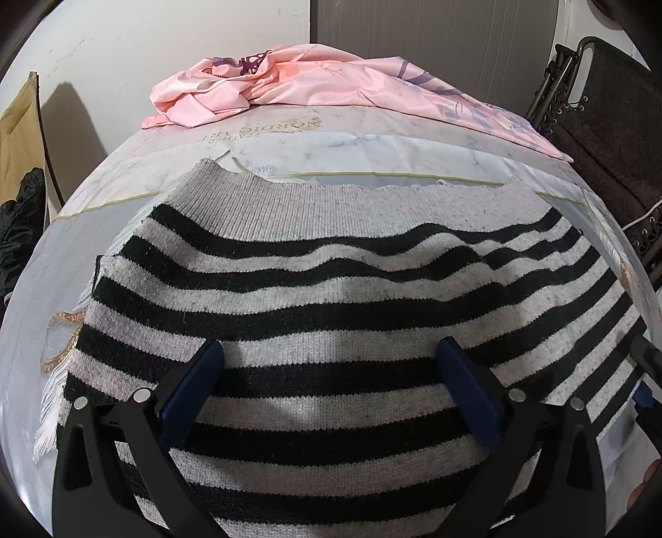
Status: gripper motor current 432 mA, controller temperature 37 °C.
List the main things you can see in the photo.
Striped knit garment, pink cloth, covered table, black gripper parts
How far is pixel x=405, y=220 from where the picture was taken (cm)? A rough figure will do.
I'd say 17cm.
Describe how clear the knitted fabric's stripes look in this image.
The stripes look clear, with strong contrast between the light and dark bands.
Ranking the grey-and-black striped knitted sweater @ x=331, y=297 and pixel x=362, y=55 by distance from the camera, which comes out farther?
That's pixel x=362, y=55.
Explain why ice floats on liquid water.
Ice floats because water expands as it freezes, making ice less dense than liquid water.
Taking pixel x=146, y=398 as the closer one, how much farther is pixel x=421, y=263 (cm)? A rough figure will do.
8cm.
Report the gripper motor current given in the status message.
The gripper motor current is 432 mA.
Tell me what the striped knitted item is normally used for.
Wearing to keep warm
